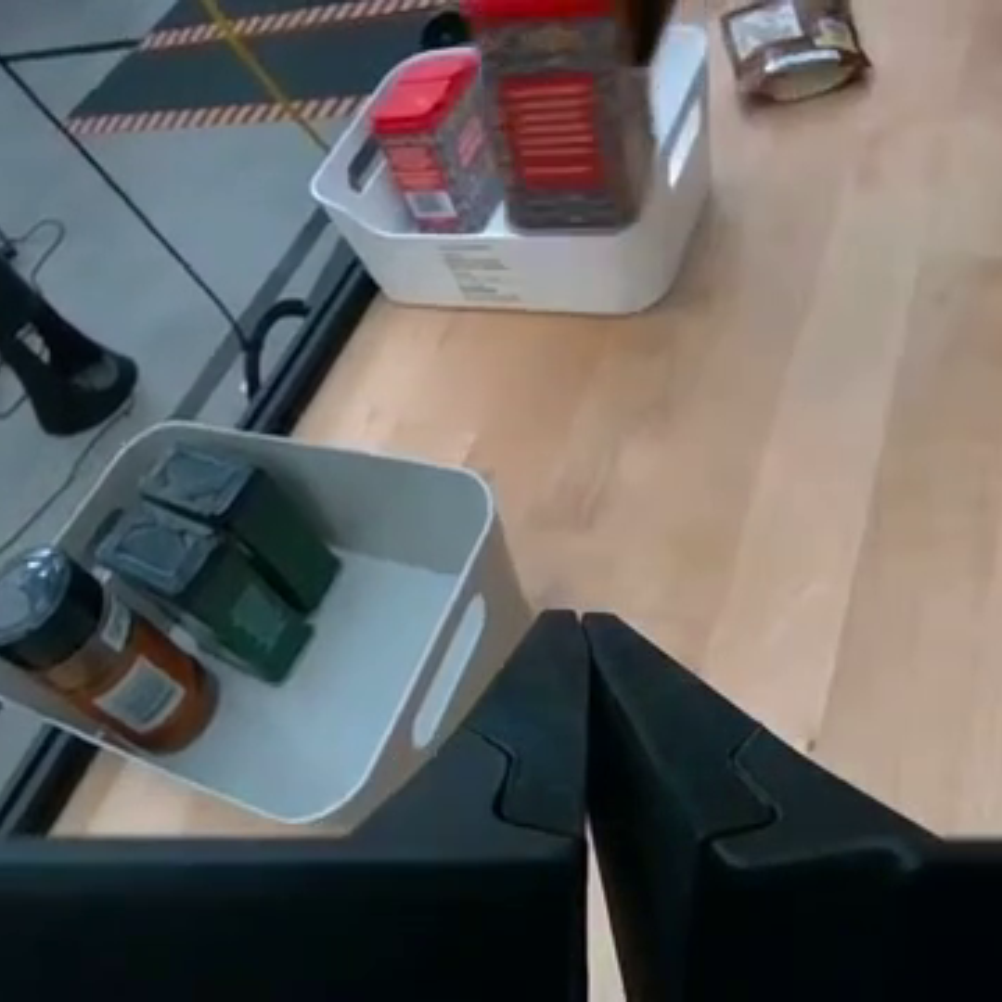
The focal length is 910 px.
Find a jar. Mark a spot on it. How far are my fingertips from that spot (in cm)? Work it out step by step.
Where the fingertips would meet: at (572, 667), depth ≈ 11.0 cm
Jar: at (51, 622), depth ≈ 32.5 cm
Forward = object depth − fingertip depth = 32.5 − 11.0 = 21.5 cm
Right of the fingertips ≈ -16.8 cm
Down from the fingertips ≈ 2.2 cm
Distance = √(forward² + right² + down²) = √(21.5² + (-16.8)² + 2.2²) = 27.4 cm
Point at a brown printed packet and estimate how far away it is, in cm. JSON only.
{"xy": [800, 59], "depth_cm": 52.7}
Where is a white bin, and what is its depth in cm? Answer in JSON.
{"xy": [318, 741], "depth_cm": 37.9}
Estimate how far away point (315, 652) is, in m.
0.405
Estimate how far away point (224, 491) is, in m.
0.361
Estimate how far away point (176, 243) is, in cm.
233.8
